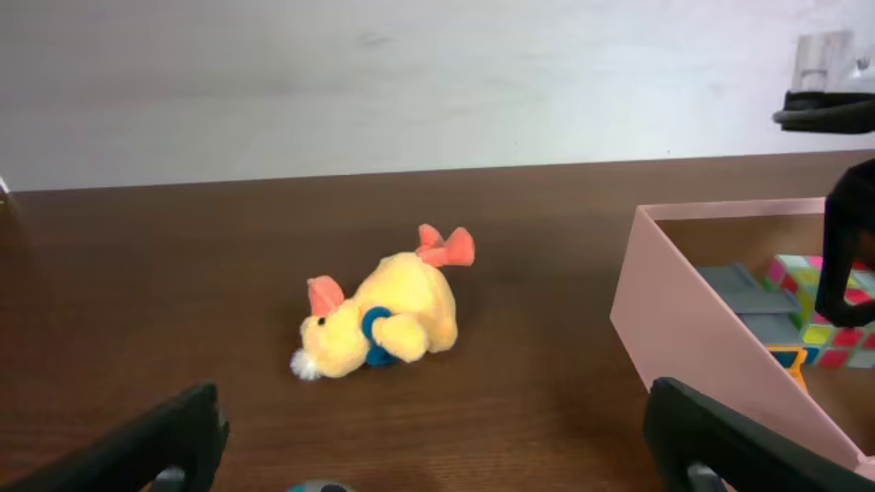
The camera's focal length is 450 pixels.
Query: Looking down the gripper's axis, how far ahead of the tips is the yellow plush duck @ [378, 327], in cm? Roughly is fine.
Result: 17 centimeters
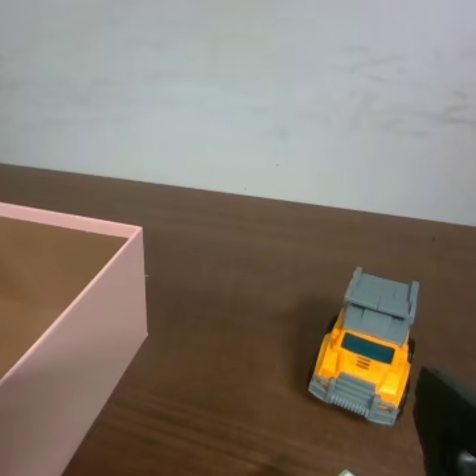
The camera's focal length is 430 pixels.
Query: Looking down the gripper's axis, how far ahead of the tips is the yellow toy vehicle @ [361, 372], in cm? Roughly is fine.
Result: 14 centimeters
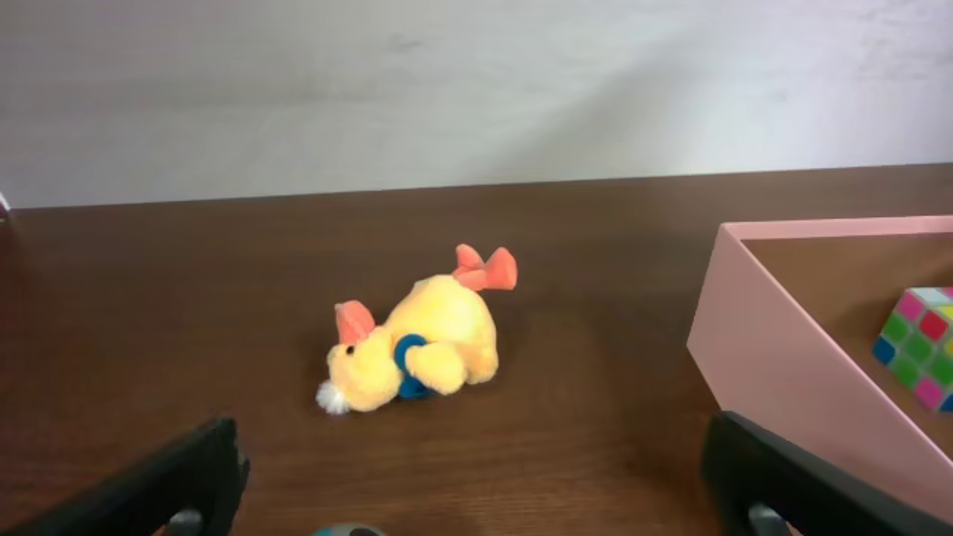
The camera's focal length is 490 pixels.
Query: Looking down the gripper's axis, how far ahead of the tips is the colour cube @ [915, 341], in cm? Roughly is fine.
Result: 19 centimeters
